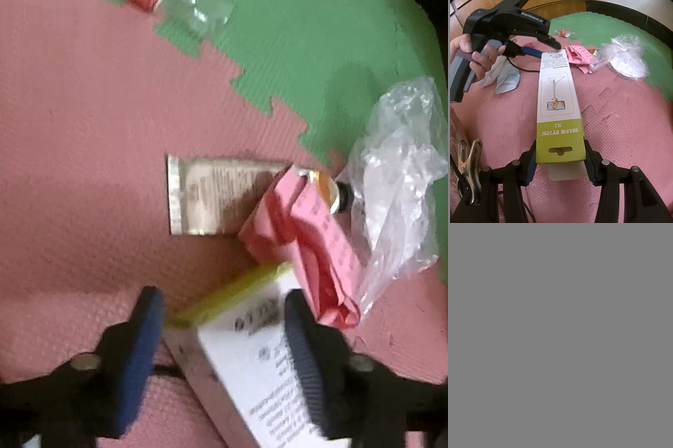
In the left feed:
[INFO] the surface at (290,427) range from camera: 12 cm.
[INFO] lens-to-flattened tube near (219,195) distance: 18 cm.
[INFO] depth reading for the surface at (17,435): 6 cm.
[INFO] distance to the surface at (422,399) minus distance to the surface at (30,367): -5 cm.
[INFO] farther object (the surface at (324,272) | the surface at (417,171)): The surface at (417,171).
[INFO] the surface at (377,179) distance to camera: 20 cm.
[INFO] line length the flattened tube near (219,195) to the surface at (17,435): 14 cm.
